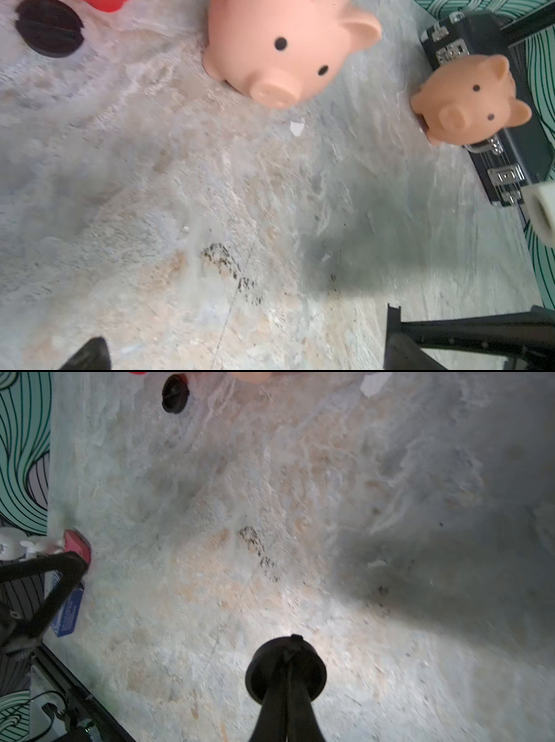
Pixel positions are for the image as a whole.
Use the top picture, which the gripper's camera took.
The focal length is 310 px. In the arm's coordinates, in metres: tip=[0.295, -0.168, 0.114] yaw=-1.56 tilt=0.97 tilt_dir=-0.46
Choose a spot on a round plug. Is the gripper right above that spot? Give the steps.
Round plug: pixel (50, 25)
Where the gripper would land: (141, 322)
Error right in the picture ≈ -0.074 m
Error up in the picture ≈ 0.157 m
Picture right, in the arm's axes = (cos(yaw), sin(yaw)) = (cos(-1.56), sin(-1.56)) = (0.011, -1.000)
Picture up, in the arm's axes = (-sin(yaw), cos(yaw)) = (1.000, 0.011)
Move = error right × picture right + error up × picture up = -0.074 × (0.011, -1.000) + 0.157 × (1.000, 0.011) = (0.156, 0.076) m
Target = tip + move = (0.295, -0.168) + (0.156, 0.076) = (0.451, -0.092) m
Distance to move = √(0.156² + 0.076²) = 0.174 m
Lined up (within 0.02 m)? 0.174 ≥ 0.02, so no
